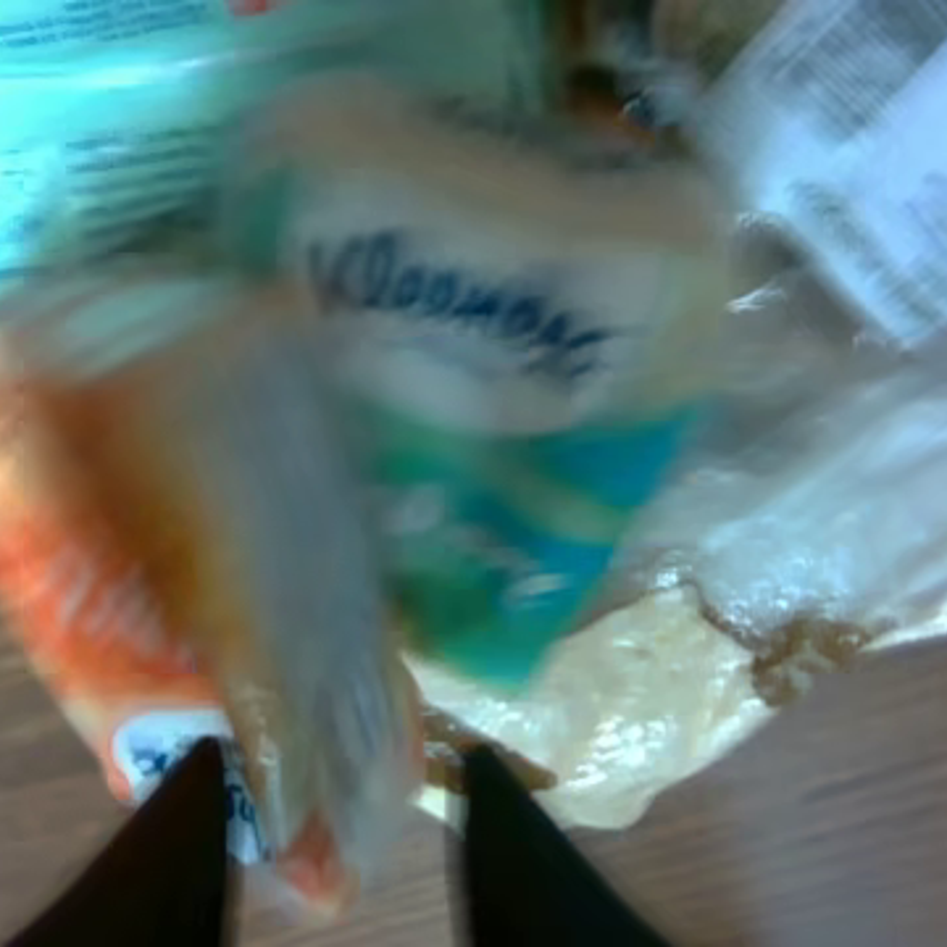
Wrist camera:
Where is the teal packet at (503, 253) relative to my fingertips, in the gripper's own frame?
Right 1.7 centimetres; up 5.4 centimetres; forward 2.4 centimetres.
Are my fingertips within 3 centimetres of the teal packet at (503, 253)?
No.
